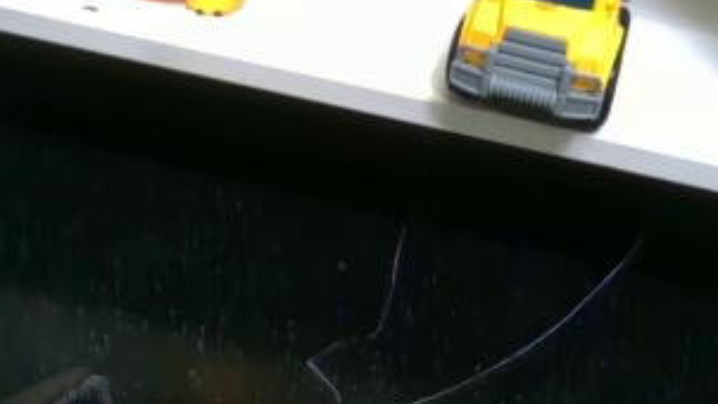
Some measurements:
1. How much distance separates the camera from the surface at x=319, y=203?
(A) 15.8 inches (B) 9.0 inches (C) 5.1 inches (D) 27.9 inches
A
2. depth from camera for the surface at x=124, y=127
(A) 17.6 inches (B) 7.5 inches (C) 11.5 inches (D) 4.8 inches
A
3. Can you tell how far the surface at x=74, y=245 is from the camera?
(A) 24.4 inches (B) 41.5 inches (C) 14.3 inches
C
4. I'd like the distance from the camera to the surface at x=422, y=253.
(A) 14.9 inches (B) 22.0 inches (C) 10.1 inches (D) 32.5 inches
A
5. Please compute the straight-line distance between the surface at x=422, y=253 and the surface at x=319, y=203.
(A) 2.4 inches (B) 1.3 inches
A
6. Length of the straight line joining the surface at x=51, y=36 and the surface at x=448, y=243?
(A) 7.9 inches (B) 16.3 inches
A
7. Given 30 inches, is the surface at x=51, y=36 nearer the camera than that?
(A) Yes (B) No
A
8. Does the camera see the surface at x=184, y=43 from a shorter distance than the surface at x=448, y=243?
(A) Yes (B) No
A
